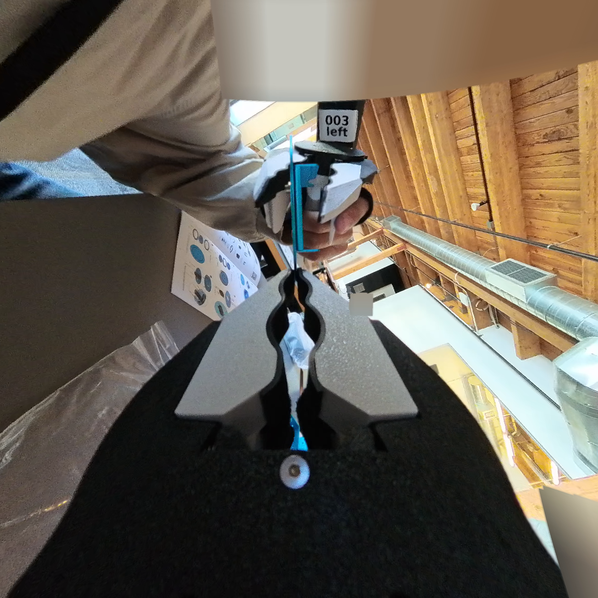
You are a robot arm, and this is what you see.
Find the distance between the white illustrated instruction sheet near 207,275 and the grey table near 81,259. 23.7 cm
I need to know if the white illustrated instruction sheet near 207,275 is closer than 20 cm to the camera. No
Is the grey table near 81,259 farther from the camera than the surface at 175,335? No
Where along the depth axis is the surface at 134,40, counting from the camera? 15.4 cm
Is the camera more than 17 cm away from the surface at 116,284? Yes
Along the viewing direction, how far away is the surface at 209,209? 38.9 cm
